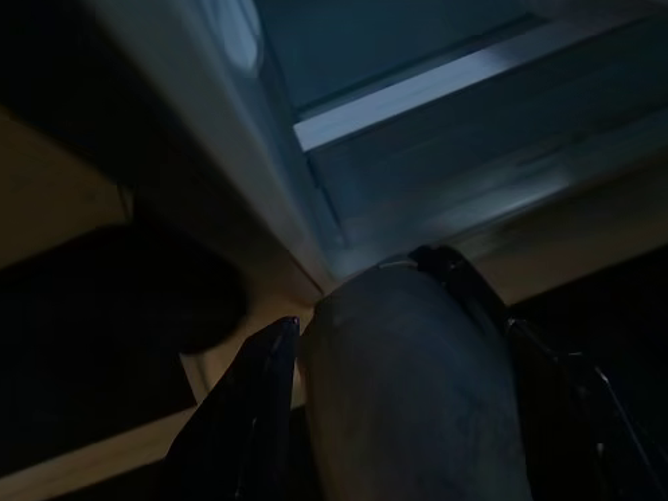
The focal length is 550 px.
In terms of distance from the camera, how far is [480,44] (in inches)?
8.45

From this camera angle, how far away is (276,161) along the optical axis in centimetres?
19.4

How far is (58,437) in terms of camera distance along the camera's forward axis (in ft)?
1.651

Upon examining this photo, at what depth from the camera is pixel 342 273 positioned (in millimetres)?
431

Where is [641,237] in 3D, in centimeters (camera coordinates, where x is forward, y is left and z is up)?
(49.4, -28.9, 1.3)

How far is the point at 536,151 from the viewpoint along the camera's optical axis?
36.4 cm

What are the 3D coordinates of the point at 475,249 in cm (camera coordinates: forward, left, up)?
(50.2, -13.2, 0.1)

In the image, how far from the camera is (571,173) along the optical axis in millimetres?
429

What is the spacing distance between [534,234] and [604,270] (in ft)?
0.237

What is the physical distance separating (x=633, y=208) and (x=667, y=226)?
35mm

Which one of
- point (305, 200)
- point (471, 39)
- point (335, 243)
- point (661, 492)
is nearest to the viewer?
point (661, 492)

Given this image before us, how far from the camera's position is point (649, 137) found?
1.407 ft

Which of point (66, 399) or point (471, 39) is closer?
point (471, 39)

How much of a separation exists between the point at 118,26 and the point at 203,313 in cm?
43.6

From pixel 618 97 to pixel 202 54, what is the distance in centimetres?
29.3

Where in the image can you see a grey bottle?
(406, 460)

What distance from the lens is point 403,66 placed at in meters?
0.217

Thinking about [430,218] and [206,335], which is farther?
[206,335]
